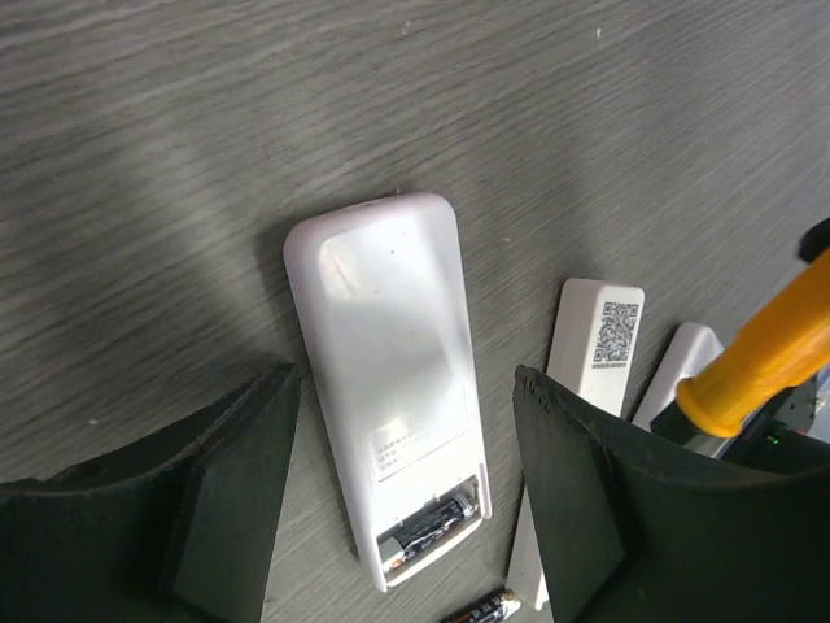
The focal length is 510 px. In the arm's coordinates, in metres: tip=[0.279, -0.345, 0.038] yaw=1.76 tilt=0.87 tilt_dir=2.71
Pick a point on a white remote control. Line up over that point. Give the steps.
White remote control: at (388, 390)
Spot straight below the gripper: (392, 371)
Offset right in the picture ≈ -0.001 m
Offset up in the picture ≈ -0.006 m
Picture right, in the arm's axes = (cos(yaw), sin(yaw)) = (cos(1.76), sin(1.76)) = (-0.188, 0.982)
Picture up, in the arm's axes = (-sin(yaw), cos(yaw)) = (-0.982, -0.188)
Move = offset right × picture right + offset up × picture up = -0.001 × (-0.188, 0.982) + (-0.006) × (-0.982, -0.188) = (0.006, 0.000) m
Target = tip + move = (0.279, -0.345) + (0.006, 0.000) = (0.285, -0.345) m
Length of the move = √(0.006² + 0.000²) = 0.006 m
Lined up to begin with (within 0.02 m)? 0.006 < 0.02, so yes
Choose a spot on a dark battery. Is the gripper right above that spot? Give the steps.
Dark battery: at (428, 530)
Spot straight below the gripper: (392, 371)
Offset right in the picture ≈ 0.018 m
Offset up in the picture ≈ -0.066 m
Picture right, in the arm's axes = (cos(yaw), sin(yaw)) = (cos(1.76), sin(1.76)) = (-0.188, 0.982)
Picture up, in the arm's axes = (-sin(yaw), cos(yaw)) = (-0.982, -0.188)
Move = offset right × picture right + offset up × picture up = 0.018 × (-0.188, 0.982) + (-0.066) × (-0.982, -0.188) = (0.061, 0.030) m
Target = tip + move = (0.279, -0.345) + (0.061, 0.030) = (0.340, -0.315) m
Length of the move = √(0.061² + 0.030²) = 0.068 m
Lined up (within 0.02 m)? 0.068 ≥ 0.02, so no
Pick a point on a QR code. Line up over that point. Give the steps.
QR code: at (616, 332)
Spot straight below the gripper: (392, 371)
Offset right in the picture ≈ 0.109 m
Offset up in the picture ≈ -0.004 m
Picture right, in the arm's axes = (cos(yaw), sin(yaw)) = (cos(1.76), sin(1.76)) = (-0.188, 0.982)
Picture up, in the arm's axes = (-sin(yaw), cos(yaw)) = (-0.982, -0.188)
Move = offset right × picture right + offset up × picture up = 0.109 × (-0.188, 0.982) + (-0.004) × (-0.982, -0.188) = (-0.017, 0.108) m
Target = tip + move = (0.279, -0.345) + (-0.017, 0.108) = (0.262, -0.237) m
Length of the move = √((-0.017)² + 0.108²) = 0.109 m
Lined up to begin with (within 0.02 m)? 0.109 ≥ 0.02, so no
